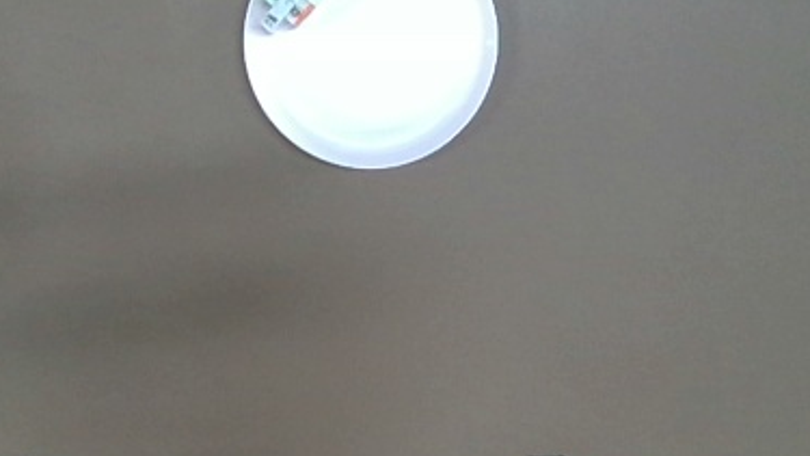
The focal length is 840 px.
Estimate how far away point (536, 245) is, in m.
0.645
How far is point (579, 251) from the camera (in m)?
0.645
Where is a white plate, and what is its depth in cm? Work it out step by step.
Location: (385, 72)
Opposite edges: (245, 39), (495, 39)
Apparent span = 495 - 245 = 250 px
True span ~ 18.3 cm
Distance = focal length * true span / apparent span = 840 * 18.3 / 250 = 61.5 cm
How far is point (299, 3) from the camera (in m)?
0.585
